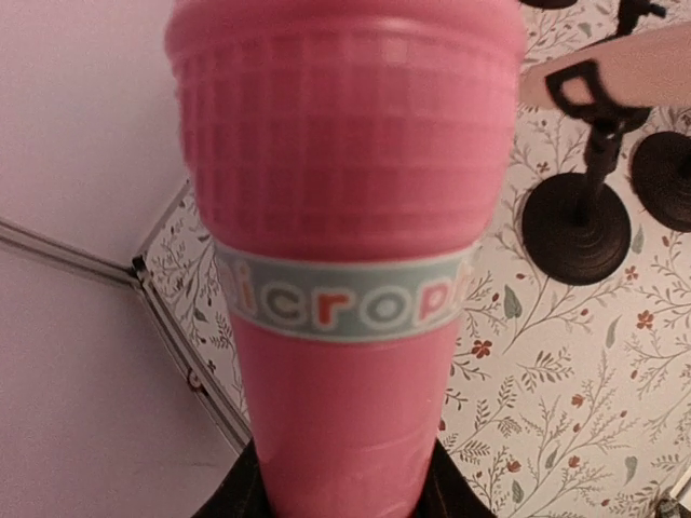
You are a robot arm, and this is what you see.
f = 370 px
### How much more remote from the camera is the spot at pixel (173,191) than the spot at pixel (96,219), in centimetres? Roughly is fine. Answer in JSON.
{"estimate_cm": 8}

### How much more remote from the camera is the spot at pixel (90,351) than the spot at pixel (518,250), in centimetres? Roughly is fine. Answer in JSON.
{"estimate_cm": 5}

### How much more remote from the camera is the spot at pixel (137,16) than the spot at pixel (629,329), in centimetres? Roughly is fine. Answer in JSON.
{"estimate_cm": 9}

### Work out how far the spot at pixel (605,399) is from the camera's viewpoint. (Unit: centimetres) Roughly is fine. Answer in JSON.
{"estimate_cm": 25}

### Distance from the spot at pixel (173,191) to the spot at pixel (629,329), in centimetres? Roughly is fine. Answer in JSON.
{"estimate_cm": 64}

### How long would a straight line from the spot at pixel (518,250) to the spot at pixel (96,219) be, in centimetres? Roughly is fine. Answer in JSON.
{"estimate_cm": 57}

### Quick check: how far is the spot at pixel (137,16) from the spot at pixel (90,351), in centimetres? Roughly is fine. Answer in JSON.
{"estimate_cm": 43}

